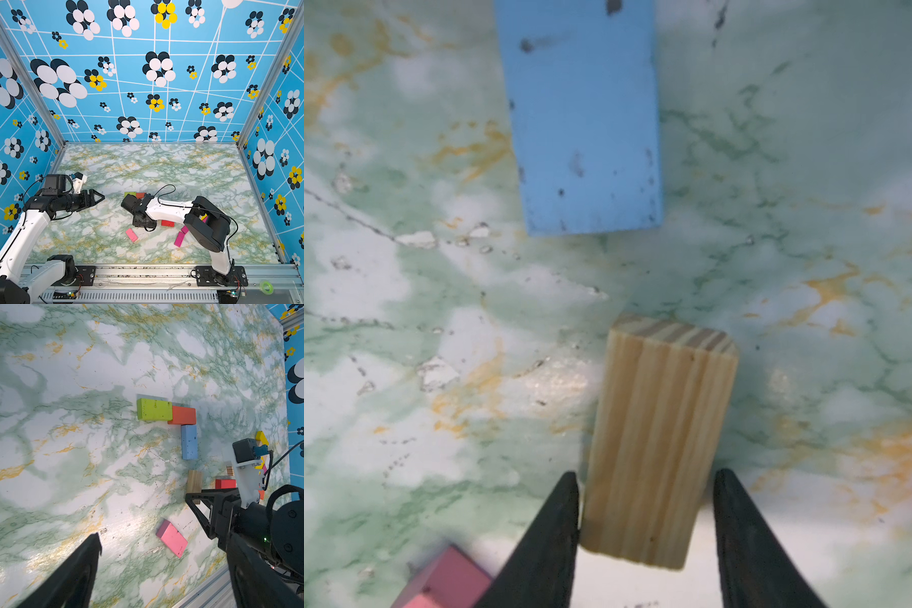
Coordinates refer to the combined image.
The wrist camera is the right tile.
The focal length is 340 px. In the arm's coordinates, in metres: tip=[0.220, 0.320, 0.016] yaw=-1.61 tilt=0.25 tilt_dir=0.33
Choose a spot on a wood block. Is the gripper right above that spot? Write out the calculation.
Wood block: pixel (662, 409)
Where the gripper would land: (639, 490)
Offset right in the image ≈ 0.007 m
Offset up in the image ≈ 0.029 m
Image right, in the arm's axes = (cos(yaw), sin(yaw)) = (cos(-1.61), sin(-1.61)) = (-0.039, -0.999)
Image up, in the arm's axes = (-sin(yaw), cos(yaw)) = (0.999, -0.039)
Move = offset right × image right + offset up × image up = 0.007 × (-0.039, -0.999) + 0.029 × (0.999, -0.039) = (0.029, -0.008) m
New position = tip + move = (0.220, 0.320) + (0.029, -0.008) = (0.249, 0.312) m
Length of the move = √(0.029² + (-0.008)²) = 0.030 m
Lined up (within 0.02 m)? 0.030 ≥ 0.02, so no
